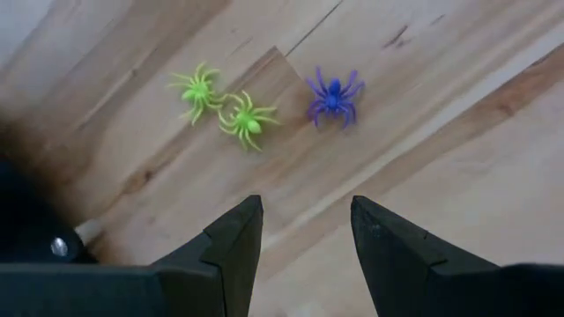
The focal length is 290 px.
Measured against the claw, the purple spider at (333, 102) lies right.
Relative to the jaws, the side-to-side position of the green spider at (243, 124) is 1.3 in left.
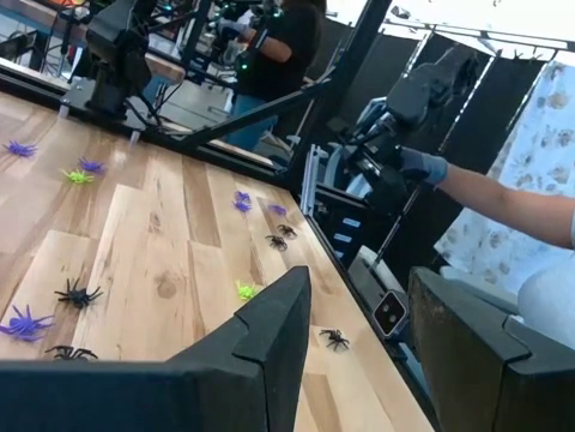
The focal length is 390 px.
Measured against the claw, the black spider at (74, 295) lies left.
Relative to the jaws, the side-to-side position of the purple spider at (23, 328) is 8.8 in left.
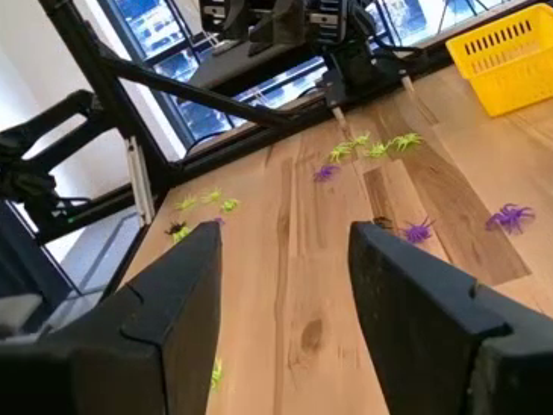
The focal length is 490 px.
Measured against the claw, the purple spider at (506, 218) lies right.
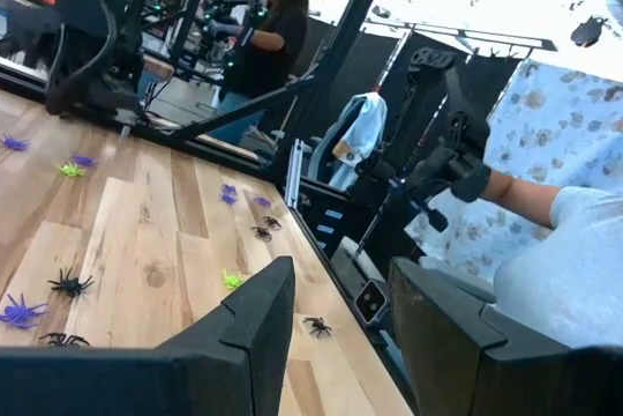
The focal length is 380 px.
Measured against the claw, the black spider at (67, 283) lies left.
